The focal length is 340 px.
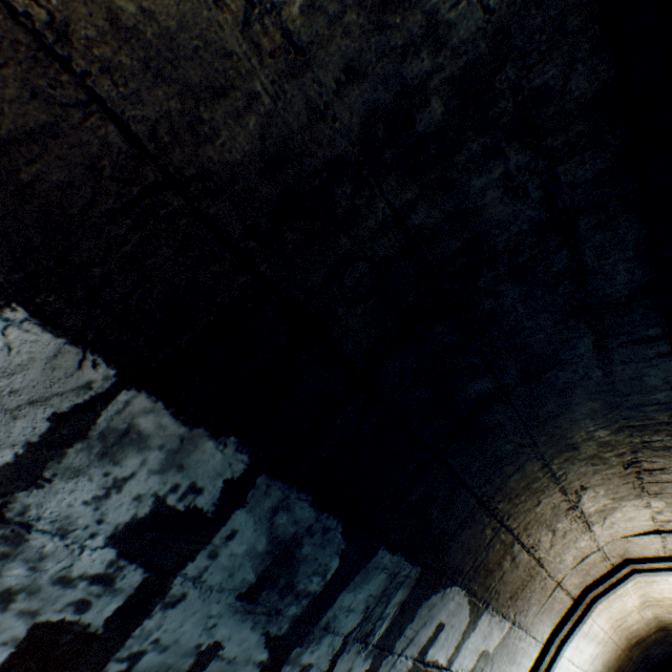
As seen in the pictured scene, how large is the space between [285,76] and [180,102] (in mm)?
198

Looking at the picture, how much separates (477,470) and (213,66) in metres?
1.45

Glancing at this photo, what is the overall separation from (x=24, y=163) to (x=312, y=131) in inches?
19.4

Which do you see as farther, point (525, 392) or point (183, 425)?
point (525, 392)

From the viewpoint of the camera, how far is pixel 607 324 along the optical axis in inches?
39.9

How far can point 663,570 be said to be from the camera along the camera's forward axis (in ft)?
6.82

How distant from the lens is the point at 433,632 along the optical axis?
4.74ft

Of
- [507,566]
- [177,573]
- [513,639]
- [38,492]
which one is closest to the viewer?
[38,492]

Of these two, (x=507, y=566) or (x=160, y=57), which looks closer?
(x=160, y=57)

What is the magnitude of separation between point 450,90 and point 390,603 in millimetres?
1597

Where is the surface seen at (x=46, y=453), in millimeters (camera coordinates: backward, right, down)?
(-634, -546, 221)

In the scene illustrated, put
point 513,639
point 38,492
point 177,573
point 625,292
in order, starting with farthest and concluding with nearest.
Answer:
point 513,639 > point 625,292 > point 177,573 > point 38,492

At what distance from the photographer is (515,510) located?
1.52 metres

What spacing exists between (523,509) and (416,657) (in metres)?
0.78

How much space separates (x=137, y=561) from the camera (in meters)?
0.76

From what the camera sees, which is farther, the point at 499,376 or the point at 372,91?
the point at 499,376

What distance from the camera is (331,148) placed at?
2.31 ft

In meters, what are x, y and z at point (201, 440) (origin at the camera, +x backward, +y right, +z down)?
(-0.78, -0.31, 0.24)

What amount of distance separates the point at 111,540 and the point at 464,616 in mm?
1609

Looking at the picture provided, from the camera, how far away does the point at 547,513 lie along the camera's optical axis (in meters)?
1.65

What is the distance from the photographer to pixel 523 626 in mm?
1913

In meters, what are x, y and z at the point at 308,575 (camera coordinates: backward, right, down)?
(-1.02, -0.08, 0.73)

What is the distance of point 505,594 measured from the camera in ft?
5.63
